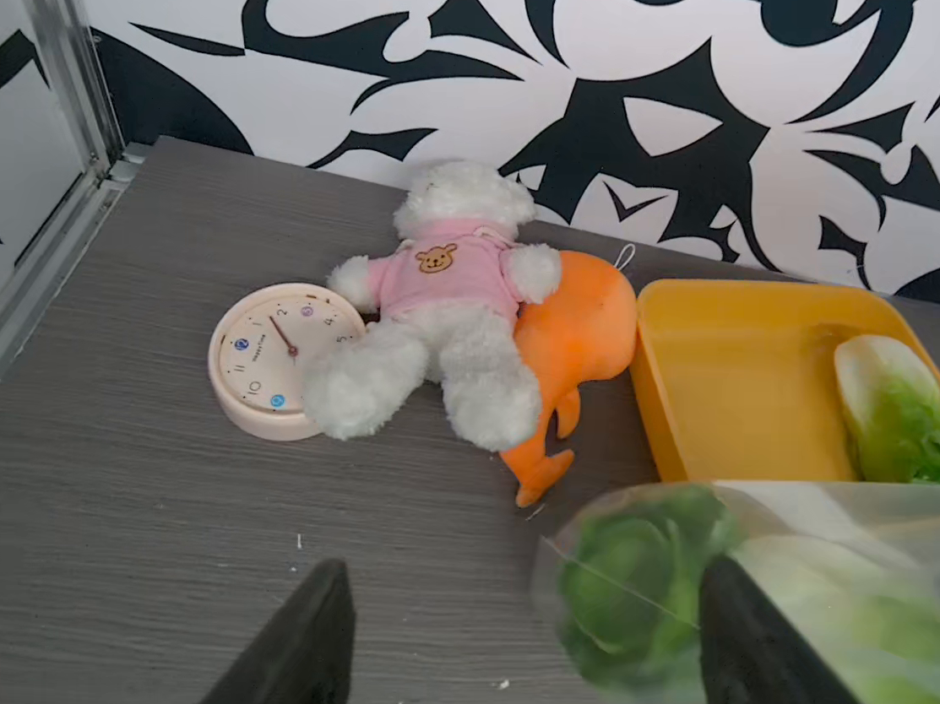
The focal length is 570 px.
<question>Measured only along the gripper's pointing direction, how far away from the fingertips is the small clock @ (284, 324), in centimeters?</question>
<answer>34.4cm</answer>
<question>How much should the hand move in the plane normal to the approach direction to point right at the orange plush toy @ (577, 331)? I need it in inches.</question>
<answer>right 2.1in; down 7.0in</answer>
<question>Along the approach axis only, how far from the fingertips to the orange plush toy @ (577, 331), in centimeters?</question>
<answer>35.5cm</answer>
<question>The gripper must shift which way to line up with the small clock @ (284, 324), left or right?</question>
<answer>left</answer>
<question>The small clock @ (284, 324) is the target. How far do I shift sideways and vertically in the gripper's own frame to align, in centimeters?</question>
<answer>left 19.5cm; down 16.4cm</answer>
